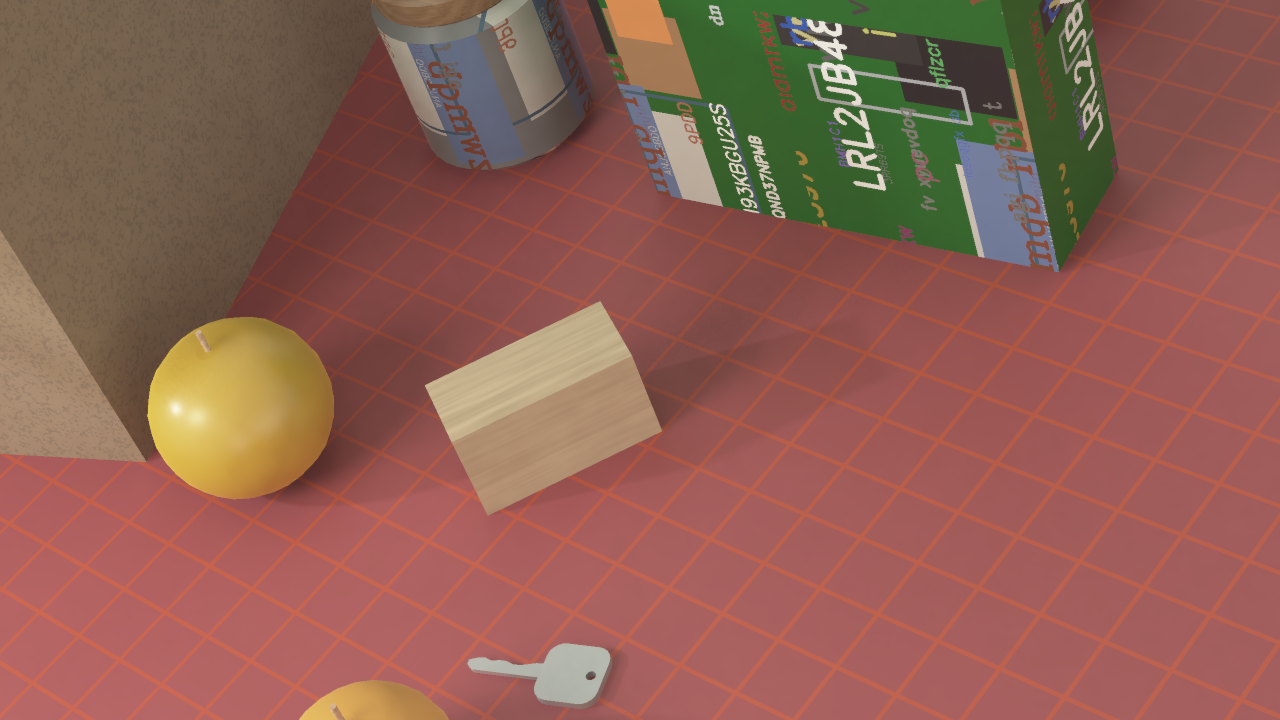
Along the camera's viewing axis, the key is 886mm out.
The breadth of the block at [544, 407] is about 76mm.
Along the camera's viewing axis, the block at [544, 407] is 931mm out.
